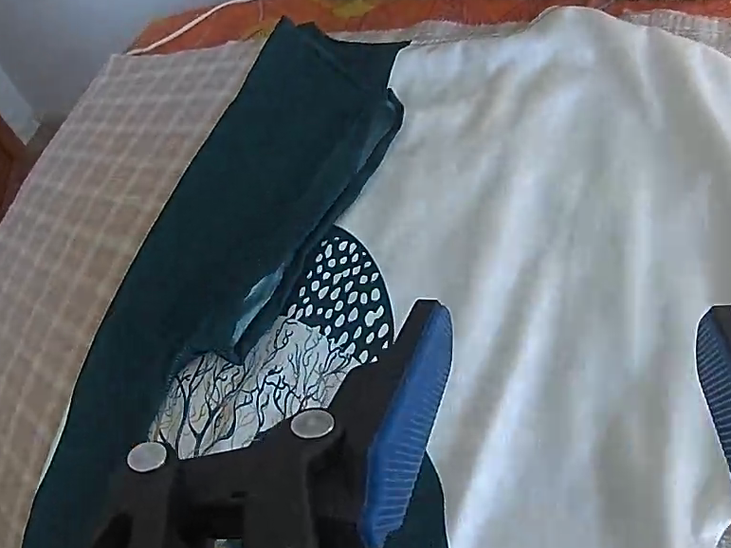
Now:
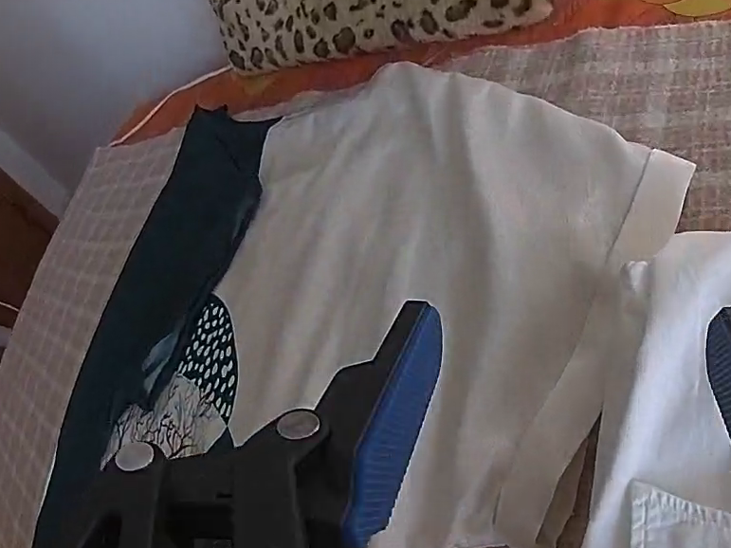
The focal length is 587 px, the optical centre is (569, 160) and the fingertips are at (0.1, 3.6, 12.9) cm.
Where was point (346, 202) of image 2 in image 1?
[533, 142]
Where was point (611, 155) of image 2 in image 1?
out of view
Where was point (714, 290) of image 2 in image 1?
out of view
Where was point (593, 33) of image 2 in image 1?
out of view
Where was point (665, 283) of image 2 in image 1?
out of view
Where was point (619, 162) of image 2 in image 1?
out of view
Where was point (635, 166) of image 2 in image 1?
out of view
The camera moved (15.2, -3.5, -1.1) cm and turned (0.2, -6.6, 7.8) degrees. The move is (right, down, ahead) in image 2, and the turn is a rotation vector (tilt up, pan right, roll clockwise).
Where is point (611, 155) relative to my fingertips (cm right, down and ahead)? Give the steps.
Match in image 1: out of view, so can't triangulate
Depth by eye ≈ 27.8 cm
Right of the camera = (x − centre x) × depth ÷ focal length = (611 − 569) × 27.8 ÷ 587 = 2.0 cm
Down from the camera = (y − centre y) × depth ÷ focal length = (155 − 160) × 27.8 ÷ 587 = -0.2 cm
From the fingertips = (right, down, depth) − fingertips = (2.0, -0.2, 27.8) − (0.1, 3.6, 12.9) = (1.9, -3.8, 14.9) cm
Between the fingers? no
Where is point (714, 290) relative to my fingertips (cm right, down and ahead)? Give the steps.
Match in image 1: out of view, so can't triangulate
Depth by eye ≈ 18.6 cm
Right of the camera ≈ 4.8 cm
Down from the camera ≈ 4.3 cm
From the fingertips = (right, down, depth) − fingertips = (4.8, 4.3, 18.6) − (0.1, 3.6, 12.9) = (4.7, 0.7, 5.7) cm
Between the fingers? no
